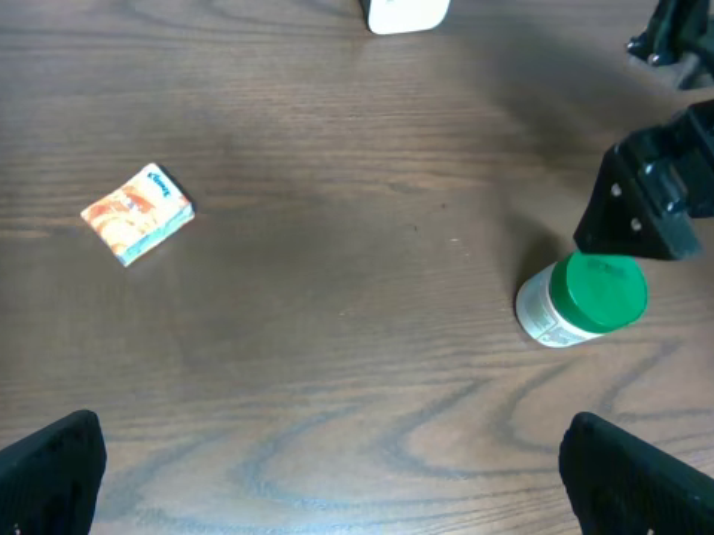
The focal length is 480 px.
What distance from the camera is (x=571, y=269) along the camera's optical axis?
36.8 centimetres

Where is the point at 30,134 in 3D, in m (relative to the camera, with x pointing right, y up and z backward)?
(-0.297, 0.121, -0.419)

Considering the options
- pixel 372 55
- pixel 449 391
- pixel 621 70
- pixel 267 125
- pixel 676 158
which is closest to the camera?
pixel 676 158

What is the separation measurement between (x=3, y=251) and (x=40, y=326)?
7.4 centimetres

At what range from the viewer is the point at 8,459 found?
0.230ft

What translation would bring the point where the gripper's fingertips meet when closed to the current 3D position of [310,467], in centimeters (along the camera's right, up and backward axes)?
(-3.0, -12.1, -27.6)

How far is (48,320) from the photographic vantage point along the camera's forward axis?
370mm

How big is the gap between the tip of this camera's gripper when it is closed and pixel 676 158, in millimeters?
249

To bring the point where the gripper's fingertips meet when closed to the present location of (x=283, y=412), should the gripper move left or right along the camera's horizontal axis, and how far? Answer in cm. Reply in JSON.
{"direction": "left", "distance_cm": 5.2}

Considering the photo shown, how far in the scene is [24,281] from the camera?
0.377 meters

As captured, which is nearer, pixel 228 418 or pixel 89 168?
pixel 228 418

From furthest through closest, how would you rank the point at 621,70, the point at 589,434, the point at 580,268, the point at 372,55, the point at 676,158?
the point at 621,70
the point at 372,55
the point at 580,268
the point at 676,158
the point at 589,434

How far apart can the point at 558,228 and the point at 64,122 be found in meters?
0.479

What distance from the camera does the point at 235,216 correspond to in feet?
1.404

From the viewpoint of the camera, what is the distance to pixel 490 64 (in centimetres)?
53.9

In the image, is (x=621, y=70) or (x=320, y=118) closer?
(x=320, y=118)

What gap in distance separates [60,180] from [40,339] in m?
0.142

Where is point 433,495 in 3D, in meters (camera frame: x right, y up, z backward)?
(0.059, -0.179, -0.380)

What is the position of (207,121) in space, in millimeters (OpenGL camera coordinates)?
(-144, 140, -455)

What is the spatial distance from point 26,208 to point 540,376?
46.7cm

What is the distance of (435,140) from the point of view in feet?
1.617

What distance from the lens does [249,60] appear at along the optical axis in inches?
19.15

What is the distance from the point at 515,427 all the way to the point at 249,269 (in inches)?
10.26

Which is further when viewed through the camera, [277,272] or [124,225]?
[277,272]

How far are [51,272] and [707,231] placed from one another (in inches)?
24.68

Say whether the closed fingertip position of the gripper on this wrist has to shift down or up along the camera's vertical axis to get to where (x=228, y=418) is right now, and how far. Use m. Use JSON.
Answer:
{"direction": "down", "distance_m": 0.084}

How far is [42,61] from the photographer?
1.461ft
